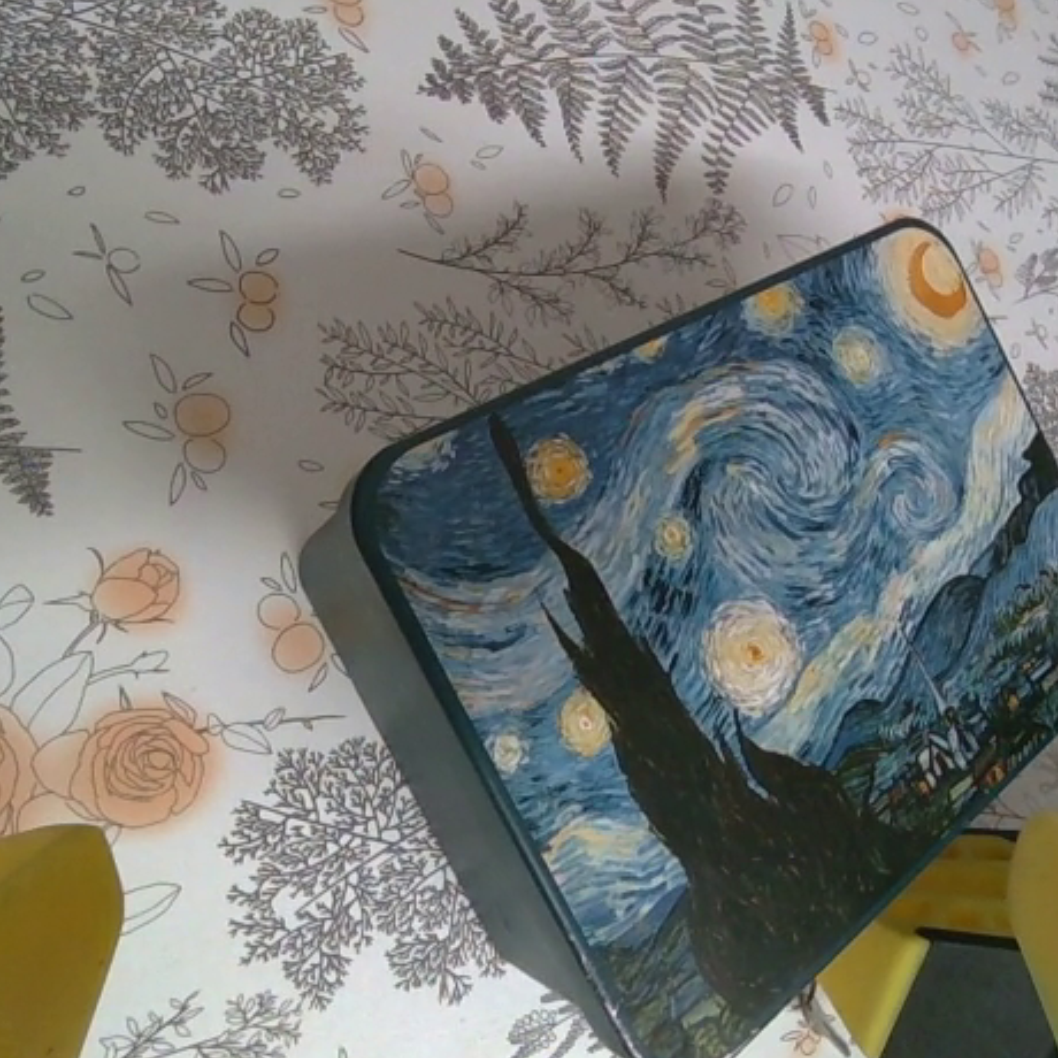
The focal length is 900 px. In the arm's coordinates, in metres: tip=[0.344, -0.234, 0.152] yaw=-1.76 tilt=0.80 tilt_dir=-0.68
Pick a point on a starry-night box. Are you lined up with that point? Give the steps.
Starry-night box: pixel (769, 578)
Going straight down, the gripper lands at: (314, 797)
Offset right in the image ≈ 0.076 m
Offset up in the image ≈ 0.045 m
Image right, in the arm's axes = (cos(yaw), sin(yaw)) = (cos(-1.76), sin(-1.76)) = (-0.188, -0.982)
Image up, in the arm's axes = (-sin(yaw), cos(yaw)) = (0.982, -0.188)
Move = offset right × image right + offset up × image up = 0.076 × (-0.188, -0.982) + 0.045 × (0.982, -0.188) = (0.030, -0.083) m
Target = tip + move = (0.344, -0.234) + (0.030, -0.083) = (0.374, -0.317) m
Distance to move = √(0.030² + (-0.083)²) = 0.088 m
Lined up (within 0.02 m)? 0.088 ≥ 0.02, so no
